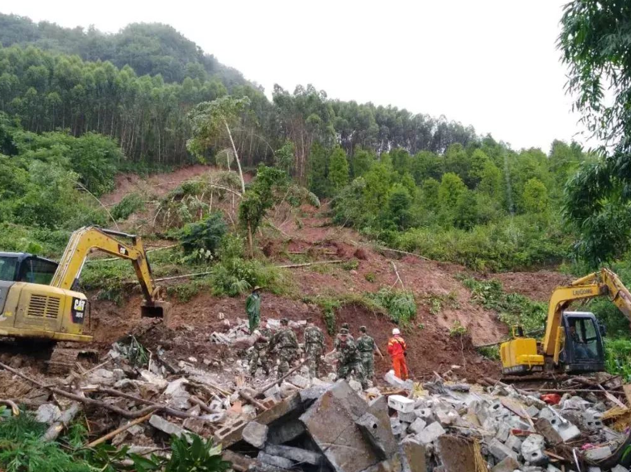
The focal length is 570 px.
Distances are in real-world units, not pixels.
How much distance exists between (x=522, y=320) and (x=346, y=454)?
56.4 ft

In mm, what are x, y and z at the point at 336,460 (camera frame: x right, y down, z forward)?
(197, 2083, 5227)

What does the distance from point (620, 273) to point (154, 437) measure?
20.3 meters

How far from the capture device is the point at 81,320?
874 centimetres

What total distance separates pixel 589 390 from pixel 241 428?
625 cm

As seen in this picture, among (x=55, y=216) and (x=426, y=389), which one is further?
(x=55, y=216)

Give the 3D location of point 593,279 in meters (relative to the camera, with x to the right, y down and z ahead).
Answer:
(5.44, 0.86, 11.00)

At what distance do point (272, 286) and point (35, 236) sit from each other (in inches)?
446

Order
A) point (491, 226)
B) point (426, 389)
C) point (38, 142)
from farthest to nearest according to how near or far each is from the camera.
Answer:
point (38, 142), point (491, 226), point (426, 389)

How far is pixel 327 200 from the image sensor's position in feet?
126

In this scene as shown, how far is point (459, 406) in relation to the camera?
24.8 ft

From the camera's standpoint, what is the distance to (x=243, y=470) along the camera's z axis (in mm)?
5299

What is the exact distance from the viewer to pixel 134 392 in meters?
7.16

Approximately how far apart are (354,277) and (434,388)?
1146 centimetres

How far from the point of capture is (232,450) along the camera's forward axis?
563cm

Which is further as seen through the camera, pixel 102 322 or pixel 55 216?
pixel 55 216

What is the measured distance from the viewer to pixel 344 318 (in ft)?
56.8

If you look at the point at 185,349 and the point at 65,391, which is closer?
the point at 65,391

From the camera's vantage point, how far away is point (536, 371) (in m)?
11.4

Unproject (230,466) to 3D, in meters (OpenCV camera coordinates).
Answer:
(-0.78, 2.13, 5.21)

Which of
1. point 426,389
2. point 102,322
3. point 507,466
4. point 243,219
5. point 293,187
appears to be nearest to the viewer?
point 507,466

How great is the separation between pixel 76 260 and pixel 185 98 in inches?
1644

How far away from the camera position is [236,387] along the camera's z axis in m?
7.90
